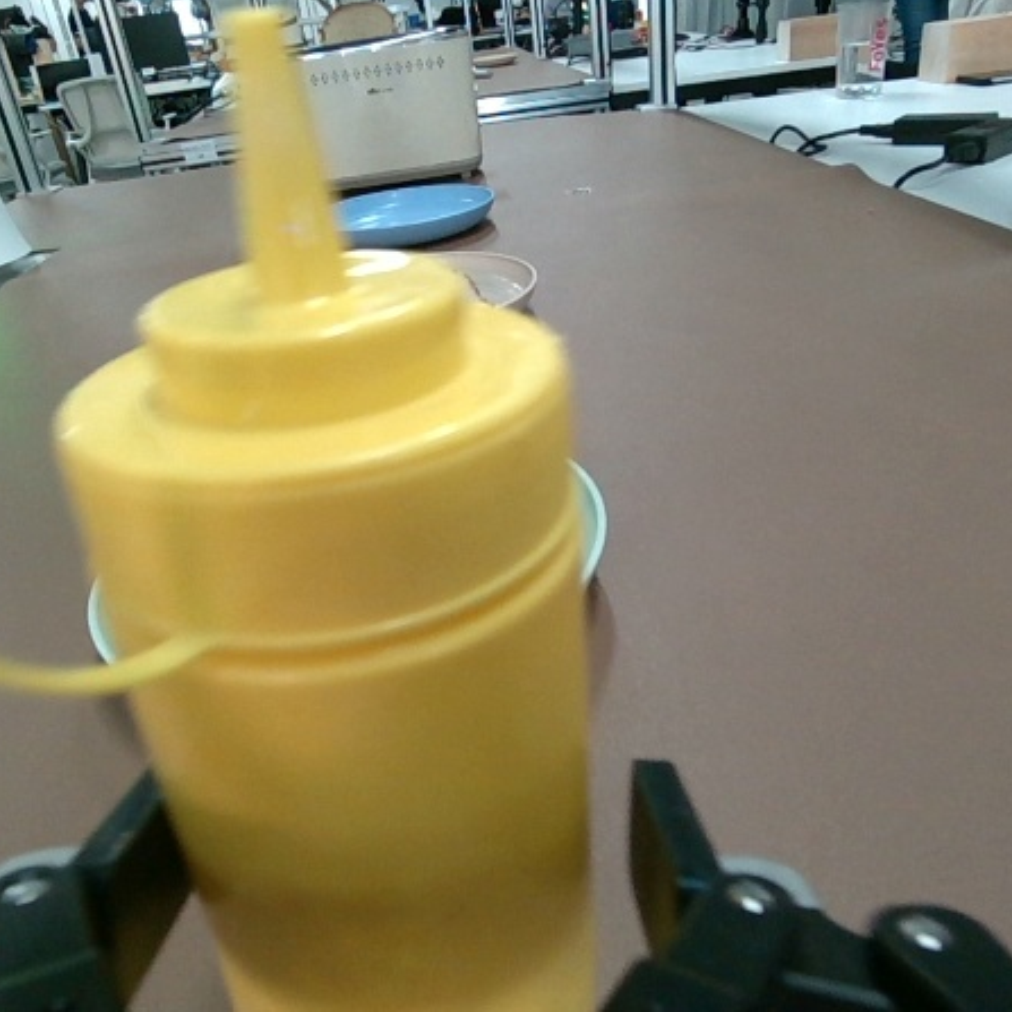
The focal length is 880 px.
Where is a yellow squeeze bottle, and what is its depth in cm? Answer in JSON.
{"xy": [320, 481], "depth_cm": 8.5}
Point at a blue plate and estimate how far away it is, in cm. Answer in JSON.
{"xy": [419, 213], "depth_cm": 90.5}
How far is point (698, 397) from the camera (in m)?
0.48
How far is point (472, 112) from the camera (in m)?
1.12
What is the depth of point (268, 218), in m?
0.09
